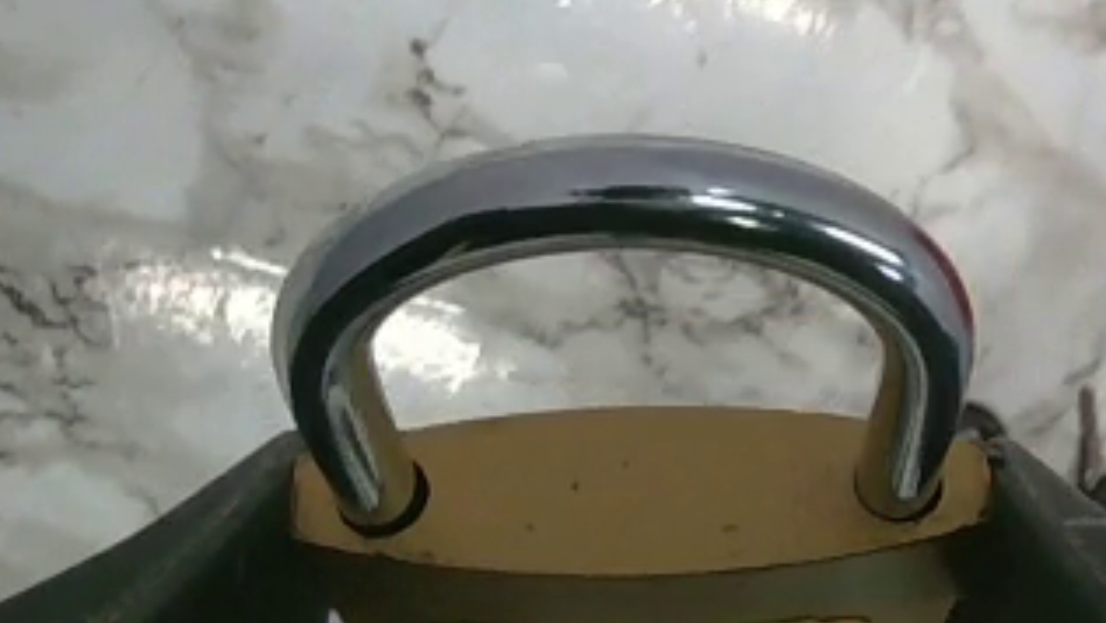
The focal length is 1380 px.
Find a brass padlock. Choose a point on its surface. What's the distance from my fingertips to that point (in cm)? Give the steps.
Where the fingertips would meet: pixel (654, 463), depth ≈ 14.9 cm
Brass padlock: pixel (589, 561), depth ≈ 13.0 cm
Ahead = object depth − fingertip depth = 13.0 − 14.9 = -1.9 cm
Right of the fingertips ≈ -0.5 cm
Down from the fingertips ≈ 0.7 cm
Straight-line distance = √(ahead² + right² + down²) = √((-1.9)² + (-0.5)² + 0.7²) = 2.1 cm
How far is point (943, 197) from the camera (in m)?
0.365
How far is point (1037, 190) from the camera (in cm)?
38.4
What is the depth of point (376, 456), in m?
0.122
